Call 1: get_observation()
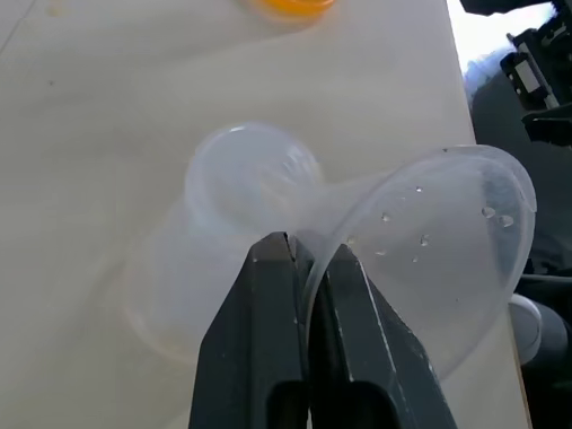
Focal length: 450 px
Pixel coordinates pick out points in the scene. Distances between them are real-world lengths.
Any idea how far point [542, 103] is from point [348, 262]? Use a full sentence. Taking depth into account, point [542, 103] and point [348, 262] are 0.243 meters apart.
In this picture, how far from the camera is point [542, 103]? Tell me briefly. The scene depth at point [542, 103] is 0.263 meters.
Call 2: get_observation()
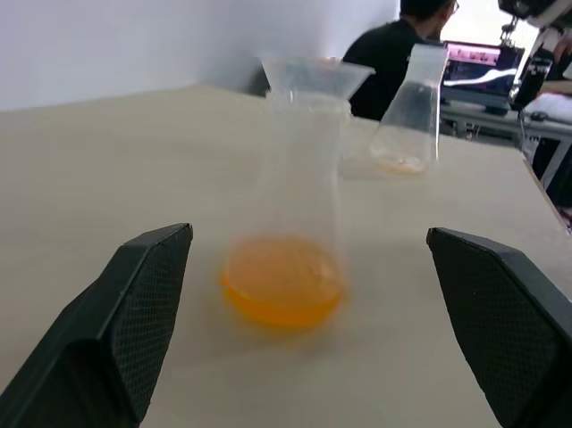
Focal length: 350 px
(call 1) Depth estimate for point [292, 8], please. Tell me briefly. Point [292, 8] lies at roughly 0.384 meters from the camera.
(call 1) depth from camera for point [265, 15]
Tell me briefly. Point [265, 15] is at a depth of 0.376 meters.
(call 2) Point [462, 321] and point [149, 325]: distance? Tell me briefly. Point [462, 321] and point [149, 325] are 0.071 meters apart.
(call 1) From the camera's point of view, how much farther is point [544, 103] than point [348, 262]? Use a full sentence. Behind point [348, 262], at a greater camera distance, sits point [544, 103], by 0.186 meters.
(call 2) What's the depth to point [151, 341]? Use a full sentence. Seen from the camera, point [151, 341] lies at a depth of 0.070 meters.
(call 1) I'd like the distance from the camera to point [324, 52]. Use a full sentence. From where the picture was taken, point [324, 52] is about 0.378 meters away.
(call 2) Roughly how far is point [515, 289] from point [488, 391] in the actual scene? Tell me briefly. As the crow flies, point [515, 289] to point [488, 391] is 0.024 meters.
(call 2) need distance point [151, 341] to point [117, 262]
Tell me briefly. The distance from point [151, 341] to point [117, 262] is 0.017 meters.
